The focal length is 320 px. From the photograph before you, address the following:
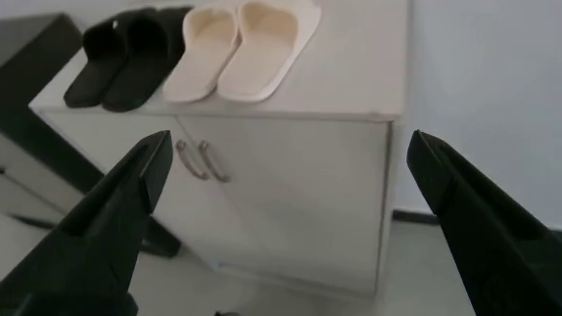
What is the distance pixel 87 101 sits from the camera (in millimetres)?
450

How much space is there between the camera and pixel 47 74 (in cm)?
58.5

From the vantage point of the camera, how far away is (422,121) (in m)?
0.67

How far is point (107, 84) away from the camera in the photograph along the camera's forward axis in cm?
45.8

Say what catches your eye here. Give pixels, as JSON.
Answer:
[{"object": "doors", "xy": [292, 206]}]

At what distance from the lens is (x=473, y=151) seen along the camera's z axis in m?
0.70

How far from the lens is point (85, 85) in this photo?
0.47 m
